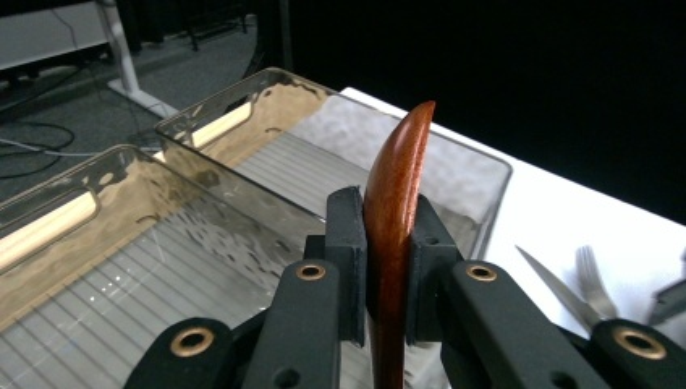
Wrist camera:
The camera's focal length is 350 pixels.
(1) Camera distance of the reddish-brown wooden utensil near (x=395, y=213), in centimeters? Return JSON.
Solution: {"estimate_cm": 8.2}
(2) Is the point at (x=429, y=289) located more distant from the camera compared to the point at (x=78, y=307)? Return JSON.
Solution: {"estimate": false}
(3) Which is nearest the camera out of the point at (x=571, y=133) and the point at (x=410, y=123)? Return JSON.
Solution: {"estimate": "point at (x=410, y=123)"}
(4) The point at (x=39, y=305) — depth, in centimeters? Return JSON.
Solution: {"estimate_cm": 23.9}
